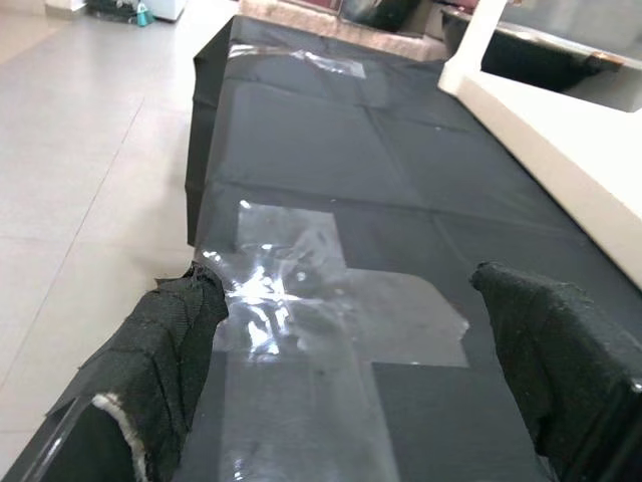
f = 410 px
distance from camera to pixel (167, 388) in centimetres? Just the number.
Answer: 6.9
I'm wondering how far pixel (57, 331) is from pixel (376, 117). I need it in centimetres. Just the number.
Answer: 87.0
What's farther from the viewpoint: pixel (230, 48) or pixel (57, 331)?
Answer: pixel (57, 331)
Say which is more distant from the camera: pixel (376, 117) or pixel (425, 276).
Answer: pixel (376, 117)
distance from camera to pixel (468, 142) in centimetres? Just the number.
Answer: 44.2
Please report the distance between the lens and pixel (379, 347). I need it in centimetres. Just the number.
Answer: 18.7
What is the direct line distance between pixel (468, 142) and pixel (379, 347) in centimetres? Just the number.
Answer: 32.8
